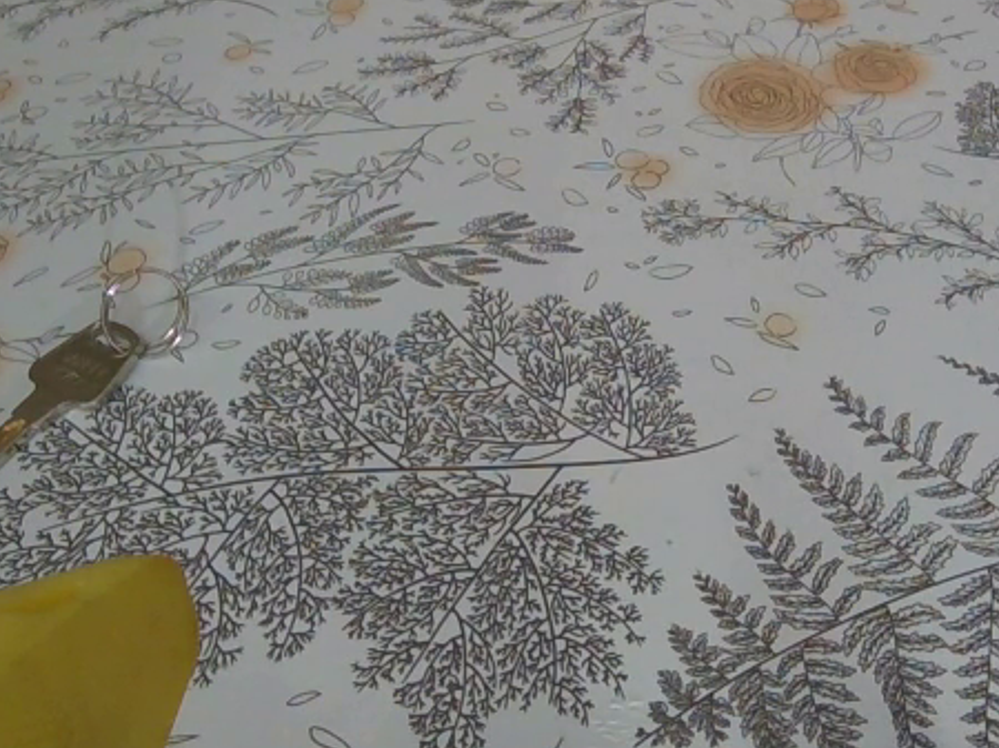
Fingertips to the key: how far?
A. 177 millimetres
B. 493 millimetres
C. 295 millimetres
D. 106 millimetres
A. 177 millimetres
